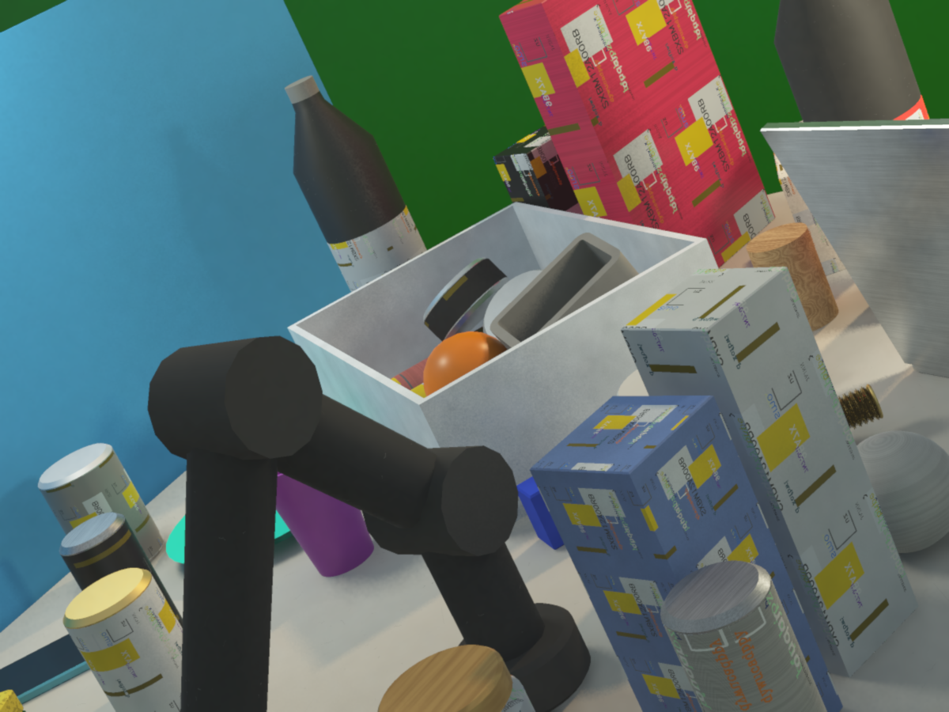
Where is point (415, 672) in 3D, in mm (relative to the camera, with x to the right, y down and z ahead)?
(-28, 153, 756)

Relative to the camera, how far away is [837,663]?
0.840m

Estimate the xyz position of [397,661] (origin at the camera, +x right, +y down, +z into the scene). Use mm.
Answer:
(-52, 208, 1068)

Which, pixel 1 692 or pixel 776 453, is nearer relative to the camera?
pixel 776 453

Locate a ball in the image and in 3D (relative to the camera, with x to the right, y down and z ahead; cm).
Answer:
[909, 486], at (24.5, 7.4, 88.4)

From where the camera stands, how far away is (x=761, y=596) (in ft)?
2.283

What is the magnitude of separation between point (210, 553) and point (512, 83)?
9.538 ft

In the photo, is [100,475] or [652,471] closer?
[652,471]

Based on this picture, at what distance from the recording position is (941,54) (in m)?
3.342

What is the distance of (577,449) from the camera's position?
2.518 feet

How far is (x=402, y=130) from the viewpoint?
12.338 ft

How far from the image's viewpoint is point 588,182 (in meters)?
1.430

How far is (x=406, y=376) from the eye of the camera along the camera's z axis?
1.426 metres

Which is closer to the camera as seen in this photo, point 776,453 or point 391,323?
point 776,453

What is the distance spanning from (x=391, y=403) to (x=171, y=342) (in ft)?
1.603

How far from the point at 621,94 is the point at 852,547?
67.5cm

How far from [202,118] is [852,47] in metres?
0.819

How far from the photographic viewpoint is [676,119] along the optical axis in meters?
1.467
